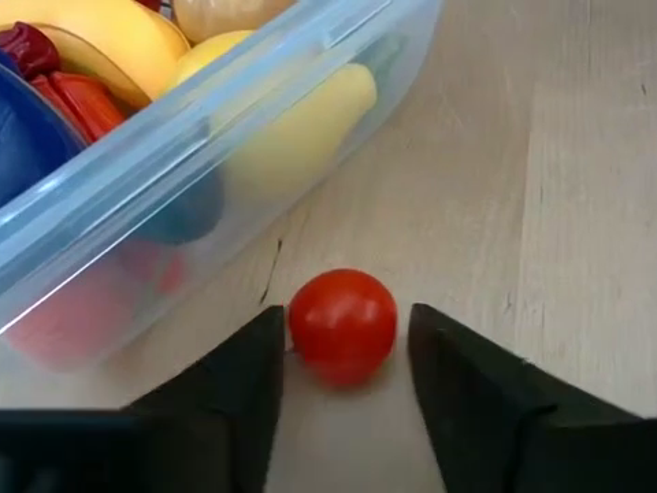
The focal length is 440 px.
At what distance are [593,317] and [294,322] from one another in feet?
0.24

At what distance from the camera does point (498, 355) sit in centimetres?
7.9

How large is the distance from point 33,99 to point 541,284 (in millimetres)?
128

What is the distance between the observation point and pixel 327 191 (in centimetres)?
13.7

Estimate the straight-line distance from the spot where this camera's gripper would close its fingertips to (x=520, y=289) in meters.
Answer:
0.05

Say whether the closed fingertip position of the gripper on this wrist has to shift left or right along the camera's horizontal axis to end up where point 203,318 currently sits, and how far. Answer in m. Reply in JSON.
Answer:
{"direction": "left", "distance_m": 0.039}

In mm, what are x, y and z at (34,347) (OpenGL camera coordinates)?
(-59, -20, -86)

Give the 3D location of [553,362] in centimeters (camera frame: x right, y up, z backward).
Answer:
(5.3, -2.7, -10.6)

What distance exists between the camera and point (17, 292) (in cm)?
5.9

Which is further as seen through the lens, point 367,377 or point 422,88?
point 422,88

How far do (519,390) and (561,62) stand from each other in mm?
136

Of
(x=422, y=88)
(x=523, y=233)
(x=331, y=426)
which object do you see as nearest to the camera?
(x=331, y=426)

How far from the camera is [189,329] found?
4.59 inches

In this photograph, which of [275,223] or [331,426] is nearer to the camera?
[331,426]

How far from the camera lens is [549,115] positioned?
0.14 metres

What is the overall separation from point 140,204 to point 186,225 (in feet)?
0.10

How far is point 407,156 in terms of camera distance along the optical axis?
141 mm

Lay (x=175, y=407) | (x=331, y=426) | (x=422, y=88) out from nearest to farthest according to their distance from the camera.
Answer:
(x=175, y=407)
(x=331, y=426)
(x=422, y=88)

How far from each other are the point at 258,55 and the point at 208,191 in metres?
0.04

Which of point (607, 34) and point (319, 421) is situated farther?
point (607, 34)

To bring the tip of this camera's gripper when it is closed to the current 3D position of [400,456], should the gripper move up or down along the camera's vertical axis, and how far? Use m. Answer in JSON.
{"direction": "down", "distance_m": 0.026}

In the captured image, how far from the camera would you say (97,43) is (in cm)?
12.8

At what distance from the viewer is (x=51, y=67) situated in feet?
0.41

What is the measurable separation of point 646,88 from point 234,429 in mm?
165

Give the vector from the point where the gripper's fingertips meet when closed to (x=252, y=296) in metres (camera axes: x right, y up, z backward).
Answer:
(-0.026, 0.007, -0.011)

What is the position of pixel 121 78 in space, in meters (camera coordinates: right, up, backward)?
(-0.060, 0.049, -0.126)

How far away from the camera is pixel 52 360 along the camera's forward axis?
3.64 inches
